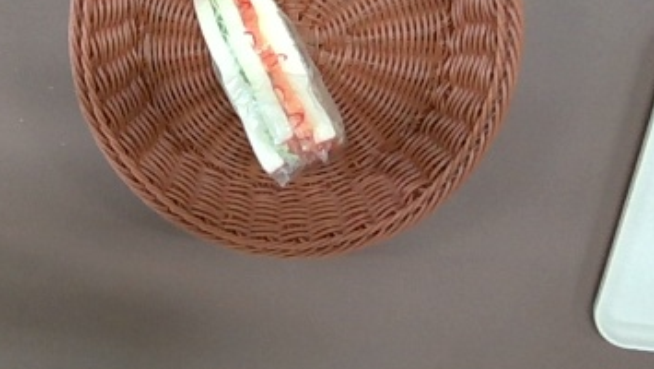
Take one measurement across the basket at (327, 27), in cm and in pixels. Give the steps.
Actual size ≈ 28.8 cm
Edges: (70, 27), (520, 27)
Size in the image = 520 − 70 = 450 px
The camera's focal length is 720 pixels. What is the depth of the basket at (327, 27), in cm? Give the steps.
Depth = focal length × actual size ÷ size in the image = 720 × 28.8 ÷ 450 = 46.1 cm
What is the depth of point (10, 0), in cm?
52.1
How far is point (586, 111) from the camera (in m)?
0.520
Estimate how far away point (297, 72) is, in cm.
42.4
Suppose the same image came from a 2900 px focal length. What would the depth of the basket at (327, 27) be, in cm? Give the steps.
Depth = focal length × actual size ÷ size in the image = 2900 × 28.8 ÷ 450 = 185.6 cm
